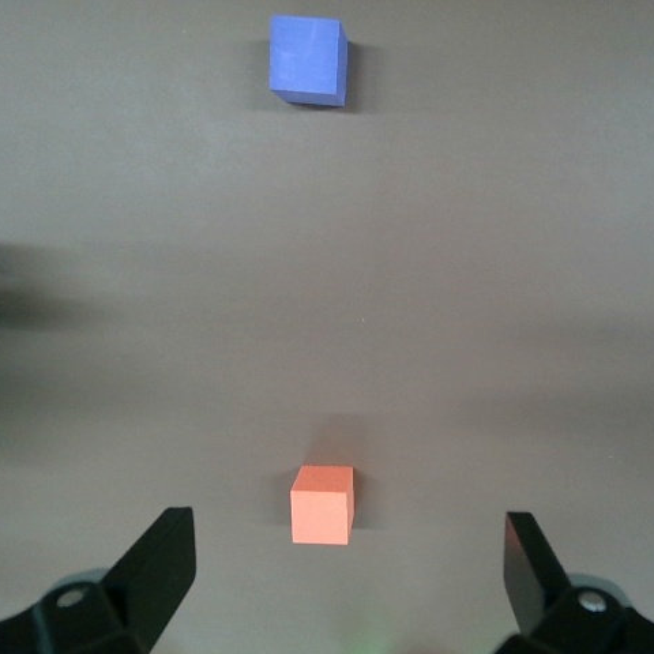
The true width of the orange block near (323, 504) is 6.9 centimetres.
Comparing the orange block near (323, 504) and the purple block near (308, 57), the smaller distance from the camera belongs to the purple block.
